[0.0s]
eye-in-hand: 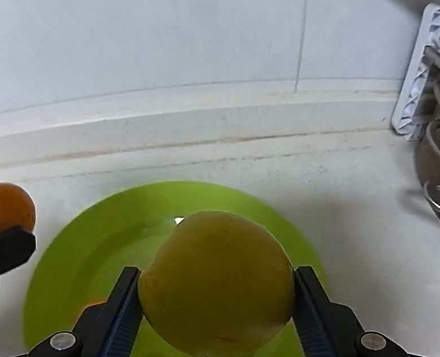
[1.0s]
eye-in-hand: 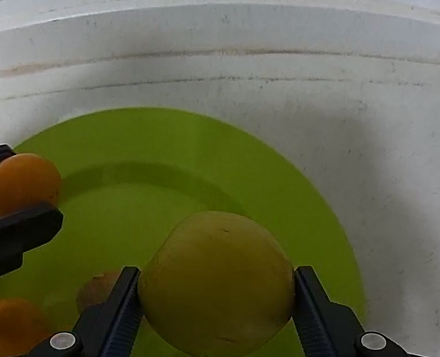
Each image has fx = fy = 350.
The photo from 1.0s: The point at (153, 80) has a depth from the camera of 23.6 cm.
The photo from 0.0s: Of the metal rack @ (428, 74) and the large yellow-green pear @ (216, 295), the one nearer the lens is the large yellow-green pear.
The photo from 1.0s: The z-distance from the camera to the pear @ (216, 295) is 9.4 cm.
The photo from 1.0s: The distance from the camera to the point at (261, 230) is 10.8 cm.
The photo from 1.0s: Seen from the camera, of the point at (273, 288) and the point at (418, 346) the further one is the point at (418, 346).
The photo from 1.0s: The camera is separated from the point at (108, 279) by 13.7 cm.
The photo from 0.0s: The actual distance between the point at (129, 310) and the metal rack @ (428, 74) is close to 35.1 cm.
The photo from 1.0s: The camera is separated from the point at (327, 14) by 22.6 cm.
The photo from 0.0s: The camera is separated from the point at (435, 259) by 26.6 cm.
